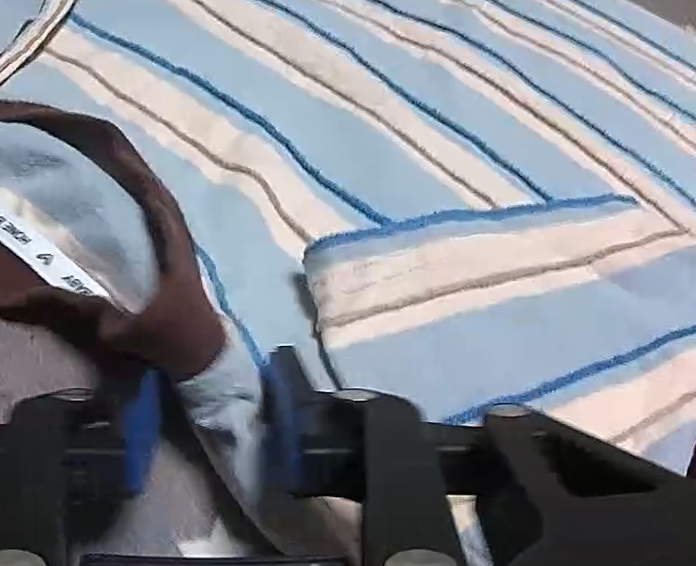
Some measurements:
Which one is closer up, the spot at (228,350) or the spot at (486,80)? Tell me briefly.

Going with the spot at (228,350).

Answer this for the image: the spot at (612,415) closer to the camera than the spot at (226,65)?

yep

how much farther is the spot at (520,147) compared to the spot at (587,369)
Tell me briefly.

8 centimeters more distance.

Can you tell how far the spot at (450,122) is from the camera? Tell me briefly.

Somewhere near 27 centimeters.

How far is the spot at (587,369) away from the spot at (226,65)? Tell me briefly.

About 17 centimeters.

Now find how far the spot at (486,80) is from the spot at (612,415). Tell me briefly.

That's roughly 17 centimeters.

